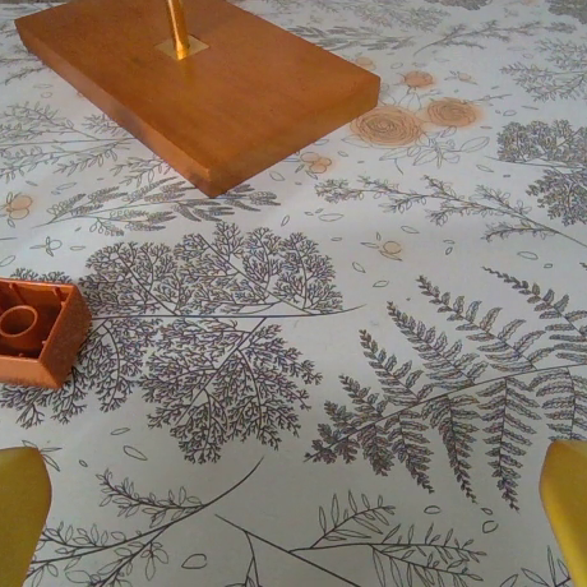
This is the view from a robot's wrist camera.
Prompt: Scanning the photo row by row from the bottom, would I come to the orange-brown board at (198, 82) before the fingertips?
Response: No.

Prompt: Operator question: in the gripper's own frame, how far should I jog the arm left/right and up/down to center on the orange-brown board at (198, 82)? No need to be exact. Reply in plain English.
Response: The sideways and vertical offset from the gripper's axis to the orange-brown board at (198, 82) is 5cm left and 5cm up.

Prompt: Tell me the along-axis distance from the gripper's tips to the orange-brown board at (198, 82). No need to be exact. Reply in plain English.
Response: The approach depth from the fingertips to the orange-brown board at (198, 82) is about 22cm.

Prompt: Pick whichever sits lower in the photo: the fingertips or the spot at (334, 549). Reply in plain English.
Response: In the photo, the spot at (334, 549) appears lower than the fingertips.

